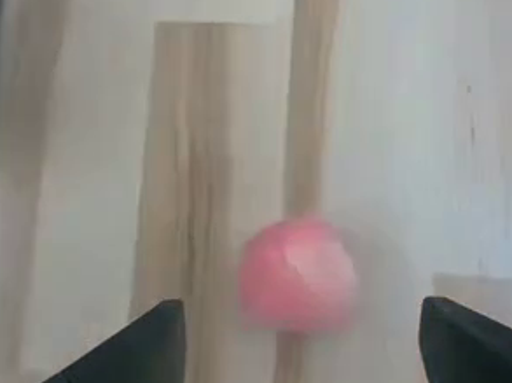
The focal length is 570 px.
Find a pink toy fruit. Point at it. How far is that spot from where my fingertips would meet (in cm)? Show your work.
Where the fingertips would meet: at (305, 318), depth ≈ 10.9 cm
Pink toy fruit: at (297, 275), depth ≈ 13.8 cm
Ahead = object depth − fingertip depth = 13.8 − 10.9 = 2.9 cm
Right of the fingertips ≈ 0.1 cm
Down from the fingertips ≈ -0.5 cm
Straight-line distance = √(ahead² + right² + down²) = √(2.9² + 0.1² + (-0.5)²) = 2.9 cm
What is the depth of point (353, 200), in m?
0.165
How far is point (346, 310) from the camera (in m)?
0.146
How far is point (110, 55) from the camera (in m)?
0.180
